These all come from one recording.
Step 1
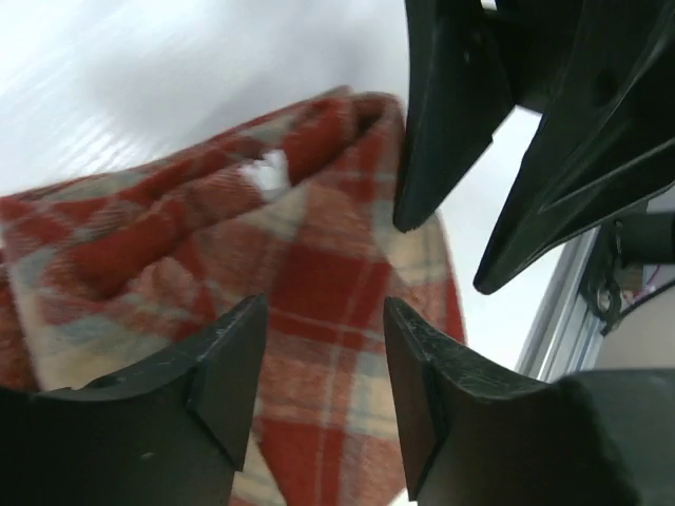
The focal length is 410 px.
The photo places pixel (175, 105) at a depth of eight inches.
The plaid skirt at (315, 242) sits seven inches from the camera.
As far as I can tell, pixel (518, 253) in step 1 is six inches from the camera.
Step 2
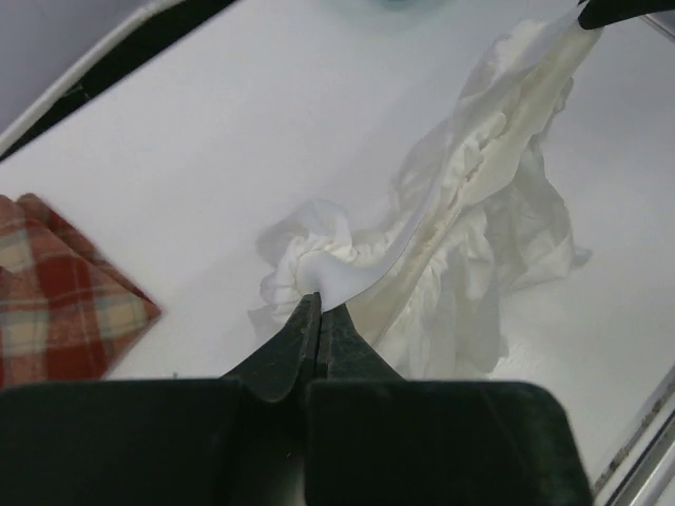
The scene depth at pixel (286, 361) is three inches.
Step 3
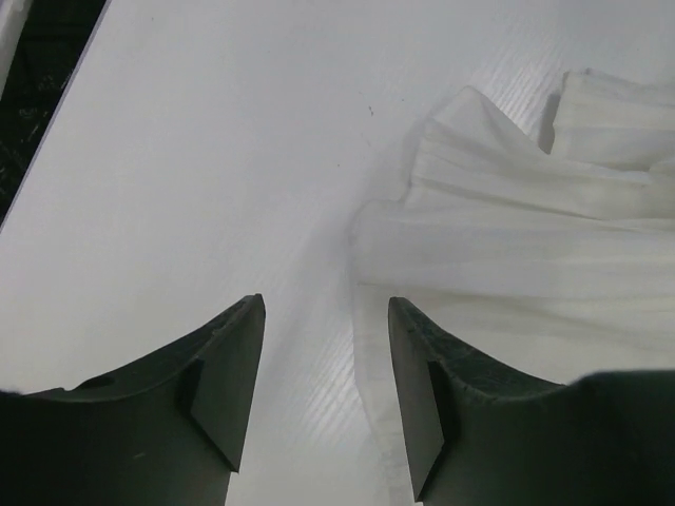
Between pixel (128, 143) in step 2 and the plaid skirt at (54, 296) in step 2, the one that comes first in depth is the plaid skirt at (54, 296) in step 2.
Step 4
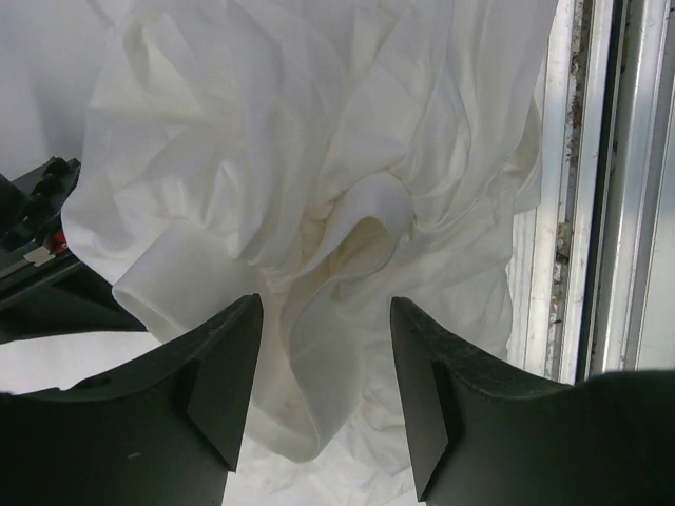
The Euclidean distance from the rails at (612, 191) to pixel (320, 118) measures seven inches.
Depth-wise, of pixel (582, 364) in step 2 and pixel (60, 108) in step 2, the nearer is pixel (582, 364) in step 2.
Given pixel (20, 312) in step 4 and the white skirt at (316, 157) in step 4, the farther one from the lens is pixel (20, 312) in step 4.
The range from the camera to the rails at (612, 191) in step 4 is nine inches.
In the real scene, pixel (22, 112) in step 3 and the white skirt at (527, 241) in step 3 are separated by fifteen inches, point to point.
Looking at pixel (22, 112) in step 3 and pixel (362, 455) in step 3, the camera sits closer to pixel (362, 455) in step 3.
